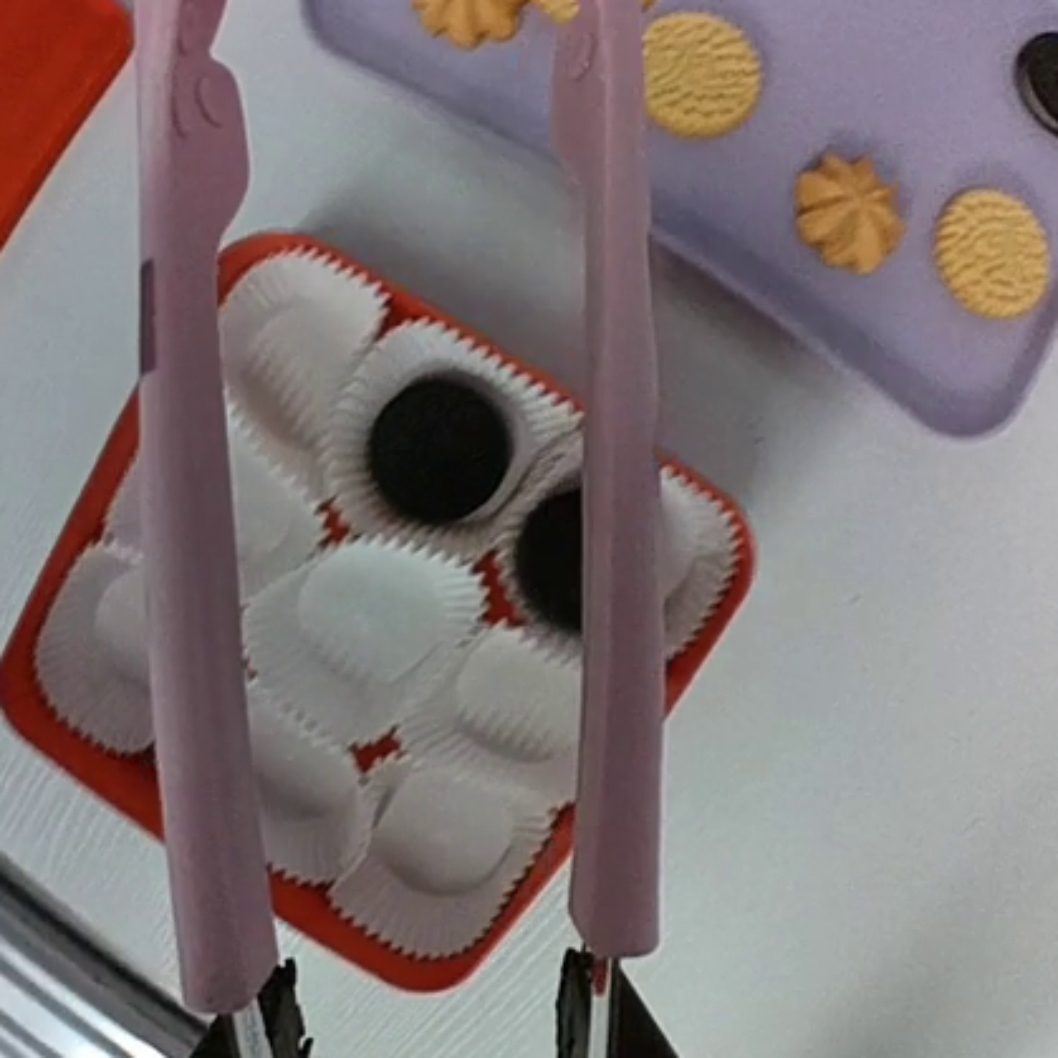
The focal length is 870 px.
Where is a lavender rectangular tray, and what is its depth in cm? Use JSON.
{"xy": [890, 51], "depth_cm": 26.0}
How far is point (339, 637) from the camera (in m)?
0.273
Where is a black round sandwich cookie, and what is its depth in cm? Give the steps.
Location: (440, 445)
Endpoints: (373, 484), (507, 417)
Size in the image = √((507 - 373)² + (484 - 417)²) = 150 px
True size ≈ 4.8 cm
Distance = focal length · true size / size in the image = 870 · 4.8 / 150 = 27.8 cm
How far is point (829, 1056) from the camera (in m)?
0.301
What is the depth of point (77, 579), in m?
0.274
